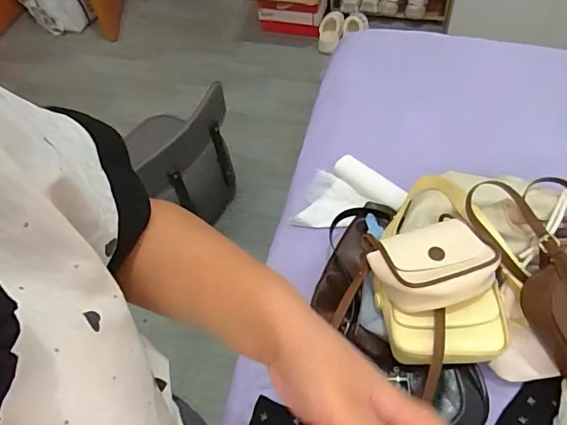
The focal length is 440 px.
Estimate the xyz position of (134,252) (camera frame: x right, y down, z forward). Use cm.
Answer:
(-11.5, 3.1, 35.5)

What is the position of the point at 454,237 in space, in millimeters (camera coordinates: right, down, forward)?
(297, 44, 751)

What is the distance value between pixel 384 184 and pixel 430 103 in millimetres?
787

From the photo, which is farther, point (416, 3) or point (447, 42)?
point (416, 3)

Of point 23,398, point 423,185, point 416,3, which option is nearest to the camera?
point 23,398

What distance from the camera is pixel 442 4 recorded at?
6.954 feet

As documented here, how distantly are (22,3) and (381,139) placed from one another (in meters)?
1.913

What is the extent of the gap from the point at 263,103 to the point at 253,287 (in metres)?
1.792

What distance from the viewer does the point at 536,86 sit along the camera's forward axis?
1.464 m

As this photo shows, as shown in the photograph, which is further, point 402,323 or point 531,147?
point 531,147

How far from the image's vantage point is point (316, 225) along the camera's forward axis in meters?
0.995

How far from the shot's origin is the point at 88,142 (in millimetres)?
336

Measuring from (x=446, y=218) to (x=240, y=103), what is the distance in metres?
1.411

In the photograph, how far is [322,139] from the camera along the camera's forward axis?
1866 mm

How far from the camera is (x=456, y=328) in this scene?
715mm

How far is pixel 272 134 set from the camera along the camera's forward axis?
6.318 feet

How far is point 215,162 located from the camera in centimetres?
150.6

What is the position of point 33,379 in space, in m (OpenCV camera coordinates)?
(-0.121, 0.082, 0.227)

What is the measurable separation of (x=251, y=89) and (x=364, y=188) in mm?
1202

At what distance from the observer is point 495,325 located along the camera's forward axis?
2.318 feet

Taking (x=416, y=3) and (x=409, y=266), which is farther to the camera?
(x=416, y=3)

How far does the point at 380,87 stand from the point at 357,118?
17.8 cm

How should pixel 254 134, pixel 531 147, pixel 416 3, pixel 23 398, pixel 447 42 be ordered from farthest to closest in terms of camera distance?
pixel 416 3 → pixel 254 134 → pixel 531 147 → pixel 447 42 → pixel 23 398
